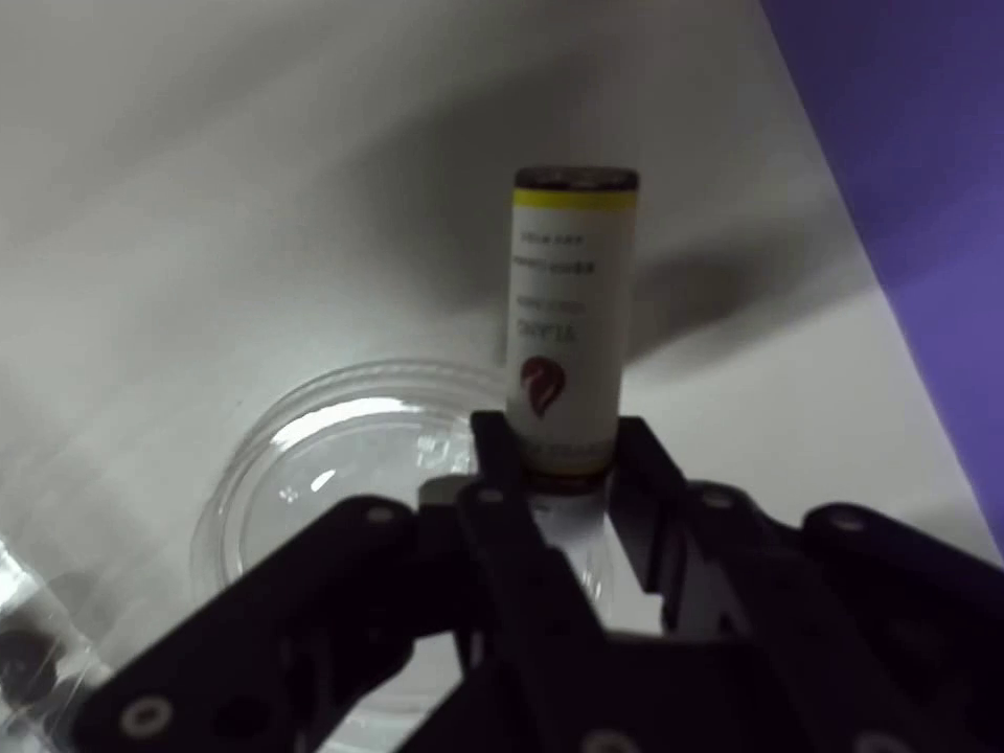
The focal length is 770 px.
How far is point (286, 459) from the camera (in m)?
0.22
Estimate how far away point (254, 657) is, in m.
0.09
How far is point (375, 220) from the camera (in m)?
0.20
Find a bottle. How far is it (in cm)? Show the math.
Location: (571, 324)
Edge pixels: (507, 315), (626, 322)
Span in pixels = sqrt((626 - 507)^2 + (322 - 315)^2) = 119 px
Actual span: about 2.3 cm
Depth = focal length * actual span / span in pixels = 770 * 2.3 / 119 = 14.9 cm
